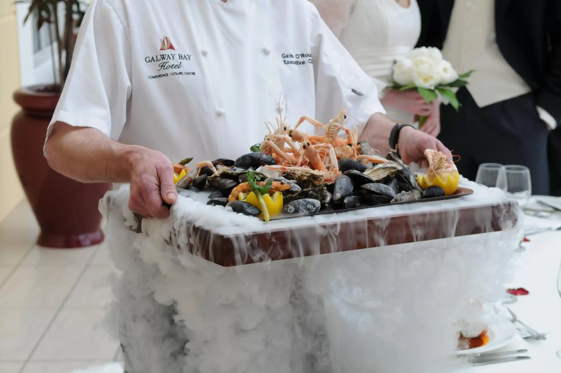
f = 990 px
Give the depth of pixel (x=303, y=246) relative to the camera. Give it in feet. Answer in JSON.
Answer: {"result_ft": 5.3}
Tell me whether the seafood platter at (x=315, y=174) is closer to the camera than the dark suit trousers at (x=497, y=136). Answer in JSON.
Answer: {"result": true}
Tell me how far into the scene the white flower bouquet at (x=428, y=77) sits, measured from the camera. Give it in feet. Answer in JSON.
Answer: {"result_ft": 9.2}
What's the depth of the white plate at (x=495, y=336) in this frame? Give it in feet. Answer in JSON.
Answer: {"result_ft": 6.2}
